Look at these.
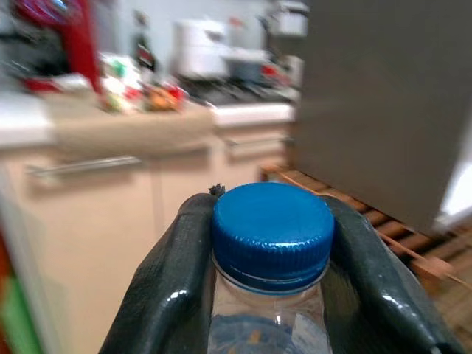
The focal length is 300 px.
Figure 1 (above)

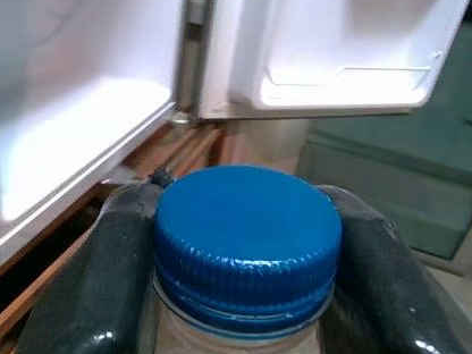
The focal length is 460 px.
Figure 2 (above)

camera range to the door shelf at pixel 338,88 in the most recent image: 65.2 centimetres
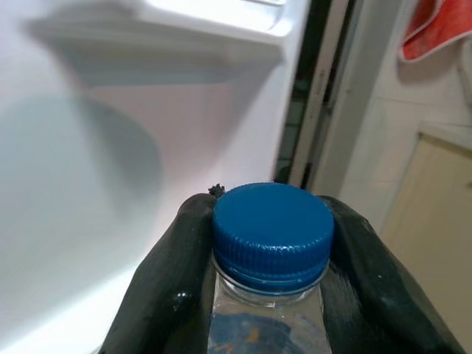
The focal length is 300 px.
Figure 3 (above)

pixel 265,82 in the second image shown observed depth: 61.7 centimetres
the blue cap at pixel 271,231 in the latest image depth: 6.8 centimetres
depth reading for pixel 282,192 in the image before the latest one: 8.1 centimetres
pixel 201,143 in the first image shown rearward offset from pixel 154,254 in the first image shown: 59.2 centimetres
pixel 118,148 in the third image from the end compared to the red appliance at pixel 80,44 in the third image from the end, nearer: pixel 118,148 in the third image from the end
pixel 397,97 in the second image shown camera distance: 68.4 centimetres
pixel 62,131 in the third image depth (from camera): 15.2 centimetres
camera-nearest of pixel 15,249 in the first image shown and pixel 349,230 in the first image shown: pixel 349,230 in the first image shown
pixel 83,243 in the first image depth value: 62.7 centimetres
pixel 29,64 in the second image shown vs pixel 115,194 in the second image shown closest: pixel 115,194 in the second image shown
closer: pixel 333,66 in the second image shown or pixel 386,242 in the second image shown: pixel 386,242 in the second image shown
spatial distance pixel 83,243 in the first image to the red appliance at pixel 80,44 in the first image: 55.3 centimetres
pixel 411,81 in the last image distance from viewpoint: 85.5 centimetres
